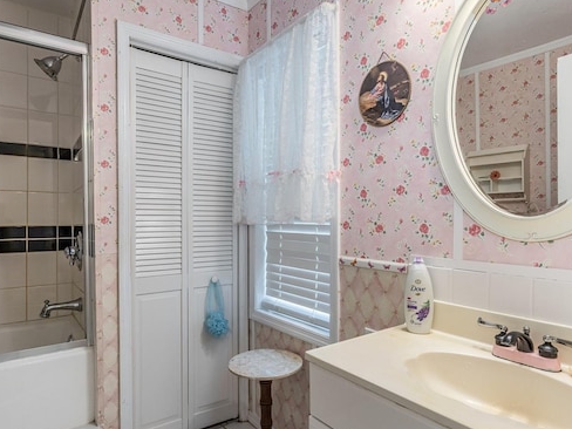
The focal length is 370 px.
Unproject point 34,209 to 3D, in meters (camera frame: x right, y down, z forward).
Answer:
(-1.61, -0.03, 2.35)

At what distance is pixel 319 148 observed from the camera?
1.64 metres

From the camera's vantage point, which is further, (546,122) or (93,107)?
(93,107)

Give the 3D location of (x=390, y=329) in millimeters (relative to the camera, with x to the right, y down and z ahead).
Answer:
(361, 399, 1267)

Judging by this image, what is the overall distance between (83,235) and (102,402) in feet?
2.68

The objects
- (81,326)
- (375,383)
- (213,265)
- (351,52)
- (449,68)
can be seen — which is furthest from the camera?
(213,265)

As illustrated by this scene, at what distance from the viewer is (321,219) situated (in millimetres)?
1605

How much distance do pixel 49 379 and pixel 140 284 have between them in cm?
56

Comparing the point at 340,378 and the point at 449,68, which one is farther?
the point at 449,68

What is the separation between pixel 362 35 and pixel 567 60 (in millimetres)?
765

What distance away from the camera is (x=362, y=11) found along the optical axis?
1.53m

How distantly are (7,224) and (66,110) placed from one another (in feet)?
2.64

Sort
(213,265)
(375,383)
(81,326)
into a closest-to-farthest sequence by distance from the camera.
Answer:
(375,383)
(81,326)
(213,265)

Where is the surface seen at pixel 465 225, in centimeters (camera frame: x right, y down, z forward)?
(58, 4, 119)

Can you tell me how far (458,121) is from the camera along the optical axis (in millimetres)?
1209

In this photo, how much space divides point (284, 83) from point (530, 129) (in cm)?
109

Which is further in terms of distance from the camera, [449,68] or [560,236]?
[449,68]

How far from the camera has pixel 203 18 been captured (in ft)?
6.90

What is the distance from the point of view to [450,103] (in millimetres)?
1223

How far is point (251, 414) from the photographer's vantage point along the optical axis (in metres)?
2.23

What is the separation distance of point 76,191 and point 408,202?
1.77 metres

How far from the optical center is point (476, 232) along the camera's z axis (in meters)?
1.16

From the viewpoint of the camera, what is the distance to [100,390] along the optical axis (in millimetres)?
1758
